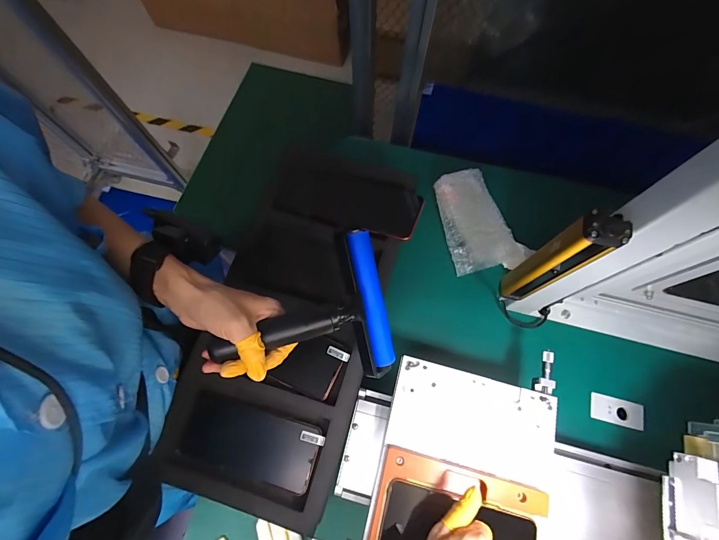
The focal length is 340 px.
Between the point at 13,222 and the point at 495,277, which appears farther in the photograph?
the point at 495,277

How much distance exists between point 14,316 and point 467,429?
0.431 meters

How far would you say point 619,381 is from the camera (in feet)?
1.760

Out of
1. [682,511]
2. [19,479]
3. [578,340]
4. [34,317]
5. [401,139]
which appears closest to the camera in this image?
[19,479]

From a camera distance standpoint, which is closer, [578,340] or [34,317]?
[34,317]

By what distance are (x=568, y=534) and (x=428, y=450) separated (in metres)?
0.191

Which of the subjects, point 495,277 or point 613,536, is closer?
point 613,536

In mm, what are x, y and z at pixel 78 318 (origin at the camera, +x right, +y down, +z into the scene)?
(-184, 32, 225)

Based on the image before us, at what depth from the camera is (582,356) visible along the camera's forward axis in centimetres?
54.6

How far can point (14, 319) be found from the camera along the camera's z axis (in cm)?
19.4

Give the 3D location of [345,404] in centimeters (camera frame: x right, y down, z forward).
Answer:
(-1.7, 16.6, 42.4)

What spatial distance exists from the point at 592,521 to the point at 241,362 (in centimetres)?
45.0

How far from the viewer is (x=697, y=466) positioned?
326 mm

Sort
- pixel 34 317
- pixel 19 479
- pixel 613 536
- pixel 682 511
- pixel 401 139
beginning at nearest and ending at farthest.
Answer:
pixel 19 479, pixel 34 317, pixel 682 511, pixel 613 536, pixel 401 139

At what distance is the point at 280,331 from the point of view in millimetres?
329

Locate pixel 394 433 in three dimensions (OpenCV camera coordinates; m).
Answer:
(0.042, 0.198, 0.418)

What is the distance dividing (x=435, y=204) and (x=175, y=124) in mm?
1293

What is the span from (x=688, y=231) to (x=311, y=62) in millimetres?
1556

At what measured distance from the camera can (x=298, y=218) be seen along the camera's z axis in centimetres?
50.6

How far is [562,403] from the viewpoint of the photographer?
1.733ft

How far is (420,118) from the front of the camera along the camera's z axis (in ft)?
2.446

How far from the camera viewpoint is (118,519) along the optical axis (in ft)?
1.177

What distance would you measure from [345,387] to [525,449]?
0.228 metres
